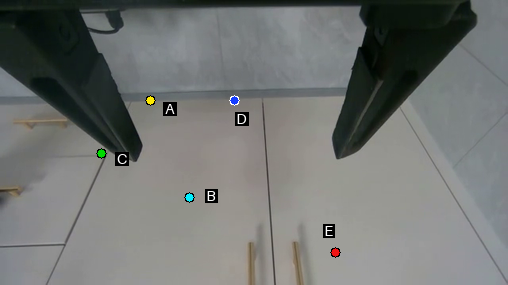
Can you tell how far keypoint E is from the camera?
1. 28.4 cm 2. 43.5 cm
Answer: 2. 43.5 cm
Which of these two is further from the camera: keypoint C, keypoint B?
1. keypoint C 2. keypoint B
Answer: 1. keypoint C
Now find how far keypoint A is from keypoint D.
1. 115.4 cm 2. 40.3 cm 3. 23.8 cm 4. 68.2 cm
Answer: 3. 23.8 cm
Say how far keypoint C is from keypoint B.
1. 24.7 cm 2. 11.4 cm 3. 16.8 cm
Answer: 1. 24.7 cm
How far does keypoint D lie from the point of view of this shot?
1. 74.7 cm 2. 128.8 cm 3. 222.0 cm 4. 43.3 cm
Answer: 1. 74.7 cm
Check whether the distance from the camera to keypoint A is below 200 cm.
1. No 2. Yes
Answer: 2. Yes
